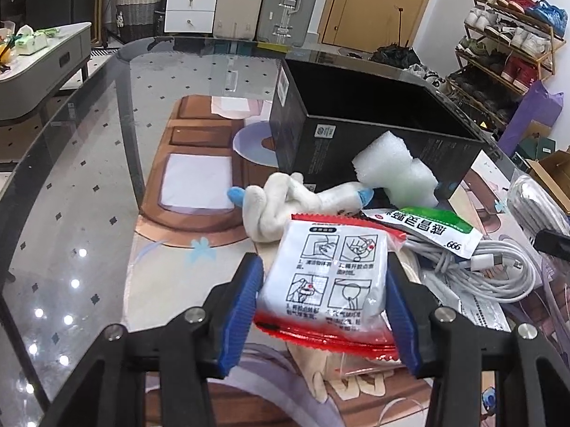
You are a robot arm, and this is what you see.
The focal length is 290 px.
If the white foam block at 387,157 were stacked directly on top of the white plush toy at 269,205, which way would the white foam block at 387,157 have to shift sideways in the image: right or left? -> left
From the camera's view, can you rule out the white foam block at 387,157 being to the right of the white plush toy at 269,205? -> no
